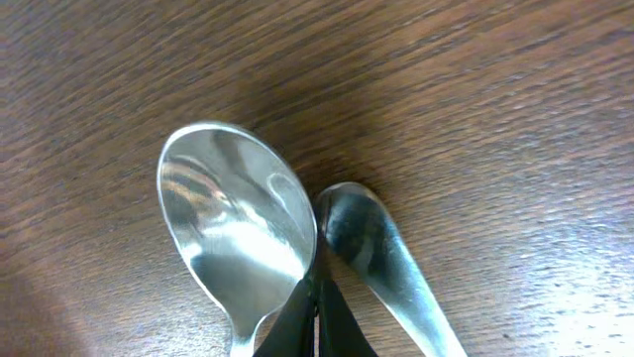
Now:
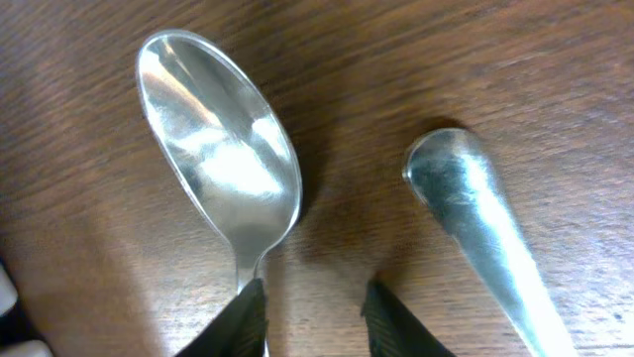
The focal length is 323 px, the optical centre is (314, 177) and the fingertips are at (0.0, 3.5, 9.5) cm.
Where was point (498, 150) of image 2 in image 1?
[389, 198]
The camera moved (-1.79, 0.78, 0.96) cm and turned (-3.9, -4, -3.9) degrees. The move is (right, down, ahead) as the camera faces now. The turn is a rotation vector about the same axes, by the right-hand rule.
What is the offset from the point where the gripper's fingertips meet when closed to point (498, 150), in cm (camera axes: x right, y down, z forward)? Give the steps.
Match in image 1: (389, 198)
Lens distortion: small
With the camera's turn undone = (389, 198) rotated by (3.9, 4, 3.9) degrees = (412, 182)
Parallax in x = 412 - 498 = -86 px
Pixels from centre = 412 - 314 = 98 px
Depth = (focal length · move right - pixels from centre · move ahead) / parallax = (323 · (-1.79) - 98 · 0.96) / (-86) = (-578.17 - 94.08) / (-86) = -672.25 / (-86) = 7.8 cm
Right of the camera = (x - centre x) · depth / focal length = (498 - 314) · 7.8 / 323 = 4.4 cm
Down from the camera = (y - centre y) · depth / focal length = (150 - 177) · 7.8 / 323 = -0.7 cm
Offset = (right, down, depth) - fingertips = (4.4, -0.7, 7.8) - (0.0, 3.5, 9.5) = (4.4, -4.2, -1.7) cm
Between the fingers? no
